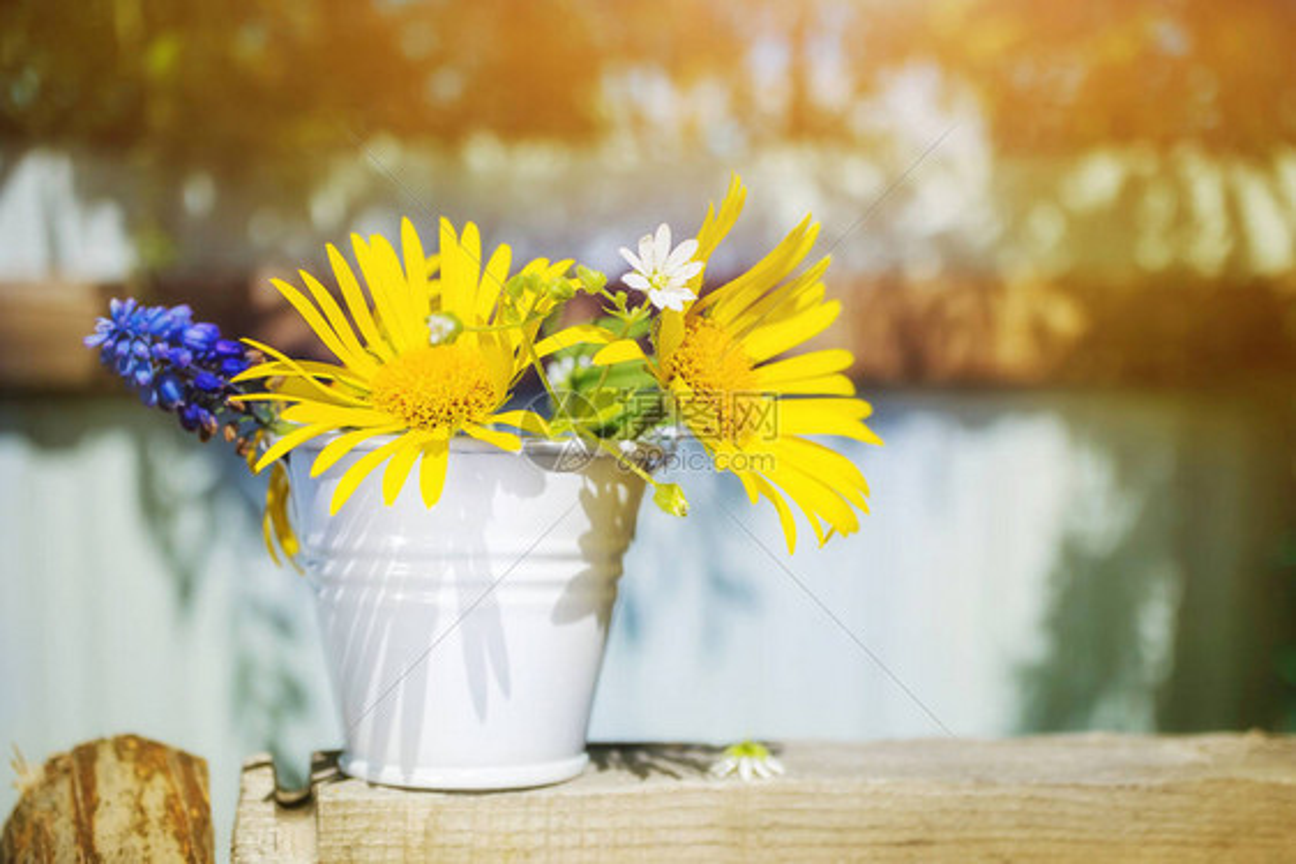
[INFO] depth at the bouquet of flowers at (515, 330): 32.9cm.
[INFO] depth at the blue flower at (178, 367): 33.3cm.
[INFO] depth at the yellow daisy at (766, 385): 32.9cm.
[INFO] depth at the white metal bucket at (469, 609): 32.8cm.
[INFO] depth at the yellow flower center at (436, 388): 31.8cm.
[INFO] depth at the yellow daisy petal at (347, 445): 31.2cm.
